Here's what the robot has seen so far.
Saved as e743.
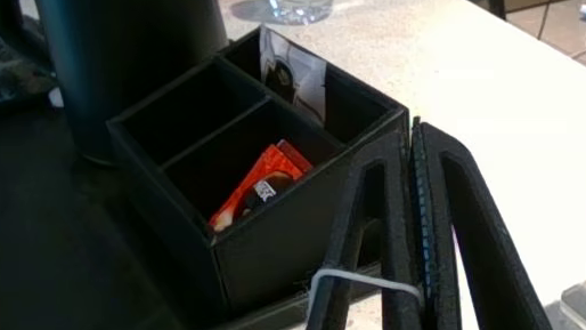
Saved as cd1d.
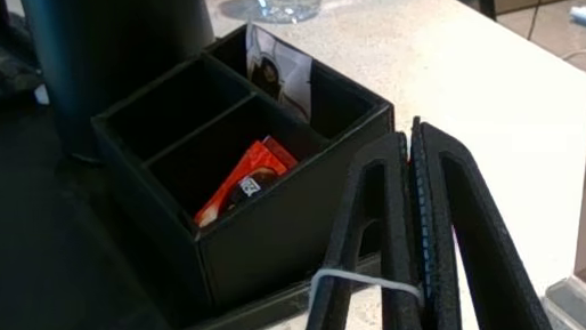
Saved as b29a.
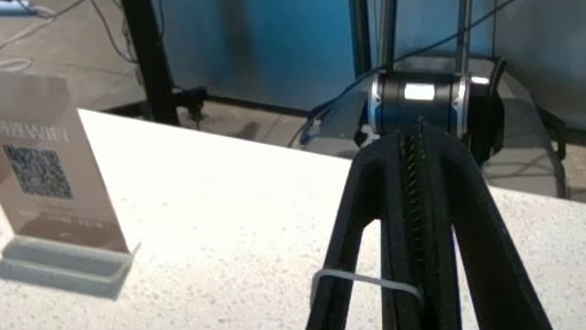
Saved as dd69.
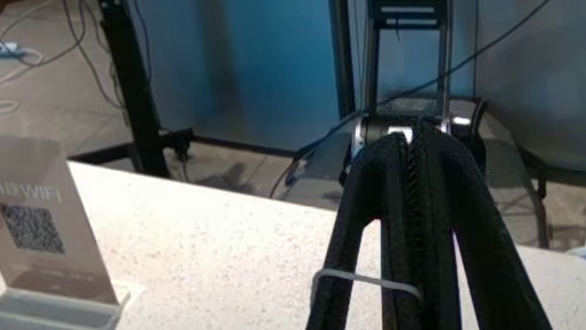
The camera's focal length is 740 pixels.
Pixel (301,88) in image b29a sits 1927 mm from the camera.
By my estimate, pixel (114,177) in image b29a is 632 mm from the camera.
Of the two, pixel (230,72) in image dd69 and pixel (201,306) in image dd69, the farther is pixel (230,72) in image dd69.
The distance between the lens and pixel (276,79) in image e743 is 482 mm.
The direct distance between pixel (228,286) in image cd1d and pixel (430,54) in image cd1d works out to 351 mm.
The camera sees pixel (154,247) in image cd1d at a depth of 461 mm.
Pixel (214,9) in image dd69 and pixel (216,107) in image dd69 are 294 mm apart.
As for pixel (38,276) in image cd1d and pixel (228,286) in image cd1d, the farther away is pixel (38,276) in image cd1d.
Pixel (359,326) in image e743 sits 381 mm from the camera.
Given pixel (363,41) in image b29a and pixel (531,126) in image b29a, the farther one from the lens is pixel (363,41) in image b29a.
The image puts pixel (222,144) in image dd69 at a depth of 2088 mm.
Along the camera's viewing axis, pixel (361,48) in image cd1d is 682 mm out.
